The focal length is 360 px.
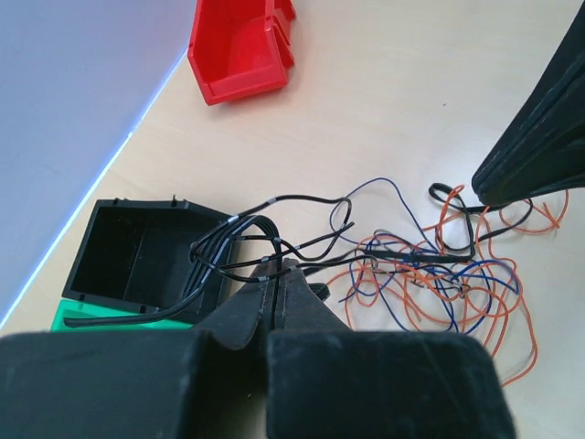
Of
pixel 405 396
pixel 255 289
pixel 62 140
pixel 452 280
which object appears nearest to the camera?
pixel 405 396

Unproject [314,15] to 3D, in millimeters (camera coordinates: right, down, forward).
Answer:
(28, -302, 511)

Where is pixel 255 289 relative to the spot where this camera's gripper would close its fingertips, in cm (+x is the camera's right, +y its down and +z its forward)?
(-0.6, 0.3, -4.5)

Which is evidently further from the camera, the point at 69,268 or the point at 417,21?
the point at 69,268

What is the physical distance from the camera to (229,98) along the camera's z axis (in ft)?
1.577

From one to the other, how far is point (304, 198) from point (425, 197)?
13.1 centimetres

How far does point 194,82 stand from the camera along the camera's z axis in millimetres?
560

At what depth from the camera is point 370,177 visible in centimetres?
39.3

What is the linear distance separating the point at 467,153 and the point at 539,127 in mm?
262

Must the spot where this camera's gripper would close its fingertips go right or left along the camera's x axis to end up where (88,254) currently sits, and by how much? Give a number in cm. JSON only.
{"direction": "left", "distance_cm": 23.5}

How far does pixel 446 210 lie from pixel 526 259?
3.17 inches

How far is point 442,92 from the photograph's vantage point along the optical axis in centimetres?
39.5

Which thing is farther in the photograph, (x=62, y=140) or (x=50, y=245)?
(x=50, y=245)

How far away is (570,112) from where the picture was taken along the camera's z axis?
0.112m

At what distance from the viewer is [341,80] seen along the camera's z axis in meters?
0.454

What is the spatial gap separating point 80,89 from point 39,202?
17.6 centimetres

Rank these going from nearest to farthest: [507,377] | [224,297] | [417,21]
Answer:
[507,377] → [224,297] → [417,21]

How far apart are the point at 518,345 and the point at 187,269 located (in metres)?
0.352

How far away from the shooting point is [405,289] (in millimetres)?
340

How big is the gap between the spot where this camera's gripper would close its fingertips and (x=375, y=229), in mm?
239

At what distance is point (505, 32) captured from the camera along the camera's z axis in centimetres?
39.1

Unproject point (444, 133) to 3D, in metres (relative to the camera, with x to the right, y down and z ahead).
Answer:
(0.159, -0.097, 0.379)

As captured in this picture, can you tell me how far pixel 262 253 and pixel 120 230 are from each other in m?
0.190

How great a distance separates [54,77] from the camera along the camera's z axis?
471 mm

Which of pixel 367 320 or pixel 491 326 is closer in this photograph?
pixel 491 326

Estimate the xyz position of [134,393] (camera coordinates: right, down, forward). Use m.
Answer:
(-0.014, 0.015, 0.031)

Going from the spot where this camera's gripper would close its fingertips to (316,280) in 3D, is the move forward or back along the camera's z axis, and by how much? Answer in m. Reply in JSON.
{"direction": "forward", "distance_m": 0.227}
